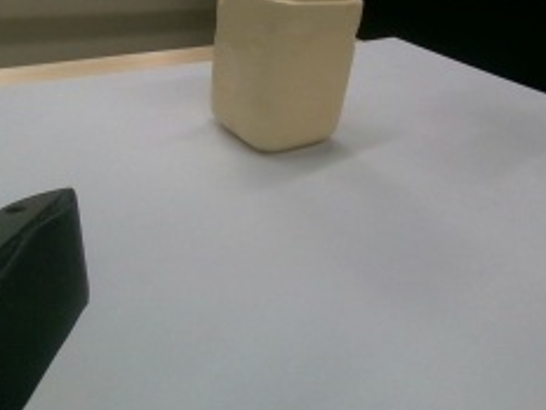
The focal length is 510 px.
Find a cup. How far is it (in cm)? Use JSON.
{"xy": [283, 62], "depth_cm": 33.2}
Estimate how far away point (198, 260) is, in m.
0.26
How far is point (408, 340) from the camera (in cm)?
23.5
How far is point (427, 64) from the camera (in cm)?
64.0
